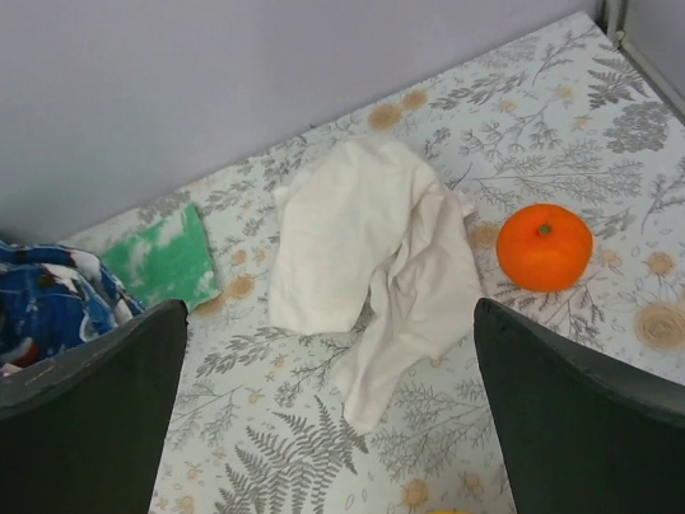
distance from the spot at (115, 118) to the orange fruit near (544, 247) is roughly 45.5 centimeters
The Euclidean distance from the spot at (7, 186) to the cloth near (369, 260) measures 45.6 centimeters.
The depth of the spot at (559, 94) exceeds that of the cloth near (369, 260) by 8.8 centimeters.
The camera's distance to the orange fruit near (544, 247) comes out to 39.4 centimeters.
